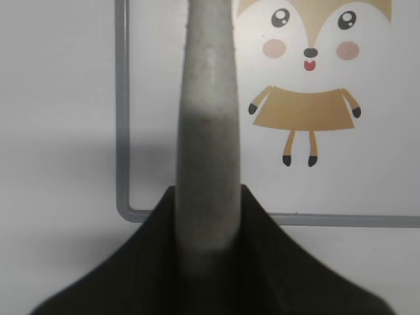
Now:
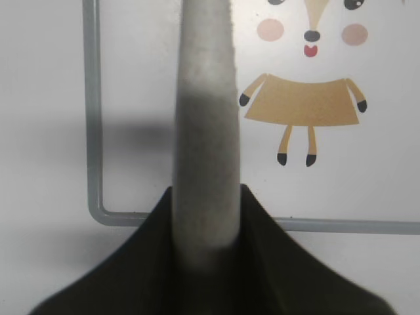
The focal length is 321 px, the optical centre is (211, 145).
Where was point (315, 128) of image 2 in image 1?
[315, 132]
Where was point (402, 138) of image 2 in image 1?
[394, 140]
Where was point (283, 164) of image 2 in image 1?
[288, 165]
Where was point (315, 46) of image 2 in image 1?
[313, 62]
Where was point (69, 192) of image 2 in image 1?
[99, 193]
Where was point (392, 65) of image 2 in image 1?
[381, 76]
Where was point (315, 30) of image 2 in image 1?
[313, 48]
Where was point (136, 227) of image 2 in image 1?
hidden
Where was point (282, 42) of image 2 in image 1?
[284, 59]
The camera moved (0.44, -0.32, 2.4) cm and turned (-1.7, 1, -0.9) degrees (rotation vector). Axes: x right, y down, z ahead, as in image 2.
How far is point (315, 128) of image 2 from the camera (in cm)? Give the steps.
In image 1: (315, 132)
Lens distortion: small
Without the rotation = (315, 132) rotated by (1.7, -1, 0.9) degrees = (309, 124)
Disparity in x = 309 - 315 = -6 px, too small to triangulate
Depth by eye ~ 17.5 cm
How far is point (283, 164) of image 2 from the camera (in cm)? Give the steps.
In image 1: (288, 165)
Lens distortion: small
Without the rotation = (288, 165) rotated by (1.7, -1, 0.9) degrees = (282, 157)
Disparity in y = 157 - 164 = -7 px, too small to triangulate
Depth by eye ~ 17.9 cm
